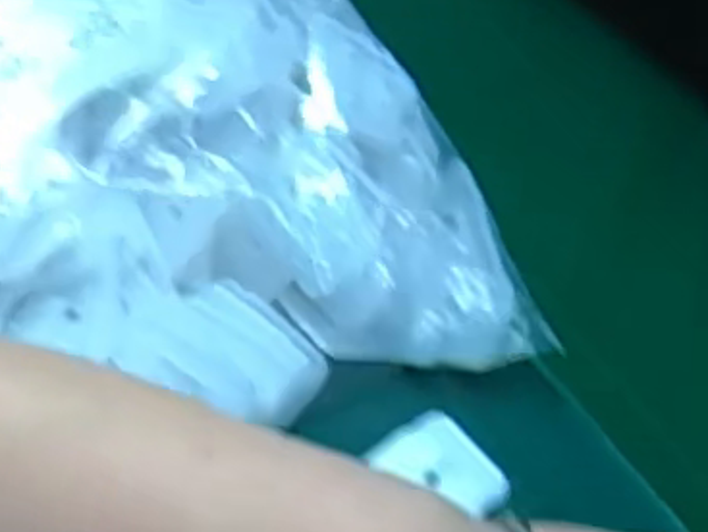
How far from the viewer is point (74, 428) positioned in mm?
283

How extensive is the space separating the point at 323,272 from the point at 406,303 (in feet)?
0.13

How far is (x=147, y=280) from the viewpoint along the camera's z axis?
0.47 metres

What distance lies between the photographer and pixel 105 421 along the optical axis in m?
0.29

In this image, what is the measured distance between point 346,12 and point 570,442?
23.3 centimetres

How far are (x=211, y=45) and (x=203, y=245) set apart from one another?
92 mm

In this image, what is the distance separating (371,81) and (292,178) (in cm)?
7.9

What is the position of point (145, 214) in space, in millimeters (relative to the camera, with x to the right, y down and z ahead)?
(-94, -23, 484)

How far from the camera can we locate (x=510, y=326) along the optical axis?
19.10 inches

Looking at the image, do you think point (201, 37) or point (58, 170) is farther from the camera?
point (201, 37)

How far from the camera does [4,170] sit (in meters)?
0.44

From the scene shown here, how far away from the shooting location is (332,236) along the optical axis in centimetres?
46.0

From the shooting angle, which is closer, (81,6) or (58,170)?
(58,170)

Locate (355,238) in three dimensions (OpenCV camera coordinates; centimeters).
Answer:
(0.1, -1.2, 46.0)

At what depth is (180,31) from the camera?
1.621 feet

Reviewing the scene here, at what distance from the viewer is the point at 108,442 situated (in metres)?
0.28

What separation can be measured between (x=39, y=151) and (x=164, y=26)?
91 mm

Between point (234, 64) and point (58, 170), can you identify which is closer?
point (58, 170)

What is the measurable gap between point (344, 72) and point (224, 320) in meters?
0.13

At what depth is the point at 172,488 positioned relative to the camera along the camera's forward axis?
284 mm

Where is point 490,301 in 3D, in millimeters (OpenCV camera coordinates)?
(59, 16, 479)
